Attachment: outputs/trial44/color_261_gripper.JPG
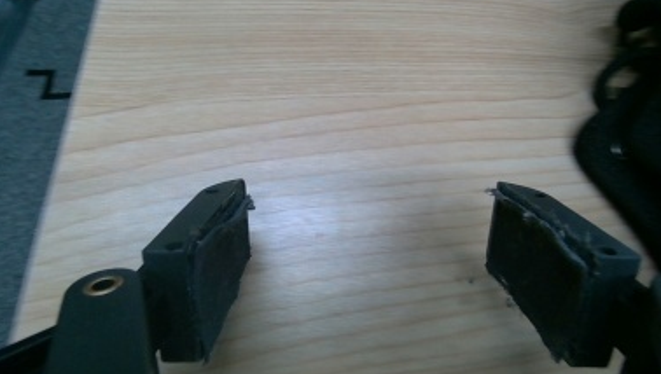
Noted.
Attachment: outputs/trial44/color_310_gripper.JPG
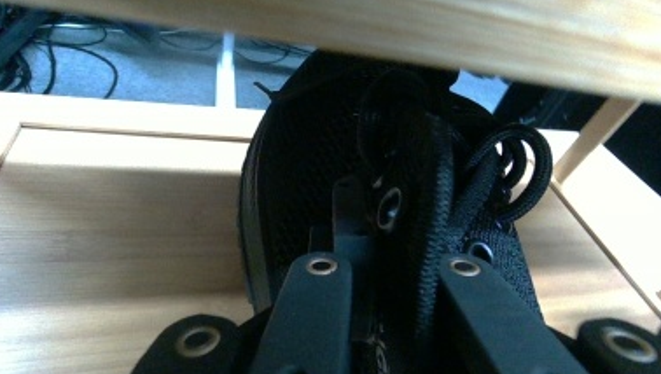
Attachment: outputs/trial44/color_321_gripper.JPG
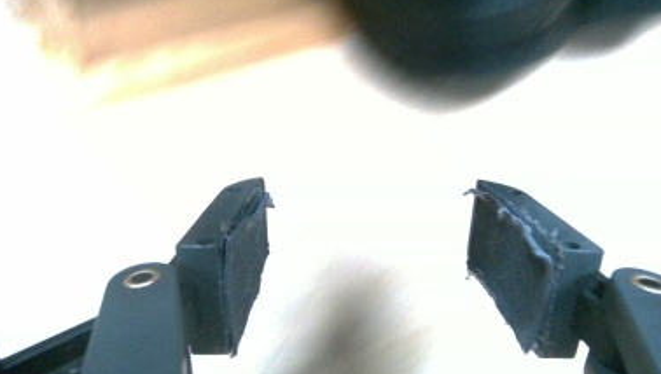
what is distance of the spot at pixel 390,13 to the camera 17.3 centimeters
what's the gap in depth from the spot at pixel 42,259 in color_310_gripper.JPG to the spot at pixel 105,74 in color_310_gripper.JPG 120.6 centimeters
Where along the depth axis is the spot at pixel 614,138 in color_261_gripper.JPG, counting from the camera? 13.5 centimeters
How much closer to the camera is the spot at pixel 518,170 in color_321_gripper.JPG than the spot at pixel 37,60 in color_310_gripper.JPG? 118.4 centimeters
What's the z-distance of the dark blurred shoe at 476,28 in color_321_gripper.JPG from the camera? 15.0 centimeters
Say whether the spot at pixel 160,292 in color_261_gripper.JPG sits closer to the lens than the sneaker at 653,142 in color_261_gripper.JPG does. yes
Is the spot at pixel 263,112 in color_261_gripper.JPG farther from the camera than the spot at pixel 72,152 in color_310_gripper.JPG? no
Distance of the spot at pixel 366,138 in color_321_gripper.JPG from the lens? 17.2 centimeters
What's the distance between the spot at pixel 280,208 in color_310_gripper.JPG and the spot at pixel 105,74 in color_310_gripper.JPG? 156.5 centimeters
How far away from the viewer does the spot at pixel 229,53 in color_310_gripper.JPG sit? 170.9 centimeters
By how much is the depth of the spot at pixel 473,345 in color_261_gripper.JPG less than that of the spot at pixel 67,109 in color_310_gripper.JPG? 16.3 centimeters
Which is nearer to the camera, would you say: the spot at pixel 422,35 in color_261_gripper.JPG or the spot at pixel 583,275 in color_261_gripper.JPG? the spot at pixel 583,275 in color_261_gripper.JPG
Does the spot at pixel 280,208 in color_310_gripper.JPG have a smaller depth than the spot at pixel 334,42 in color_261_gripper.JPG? yes
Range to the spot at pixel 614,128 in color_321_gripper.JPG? 17.7 centimeters
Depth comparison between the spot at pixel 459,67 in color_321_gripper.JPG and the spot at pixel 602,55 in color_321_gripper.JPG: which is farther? the spot at pixel 602,55 in color_321_gripper.JPG
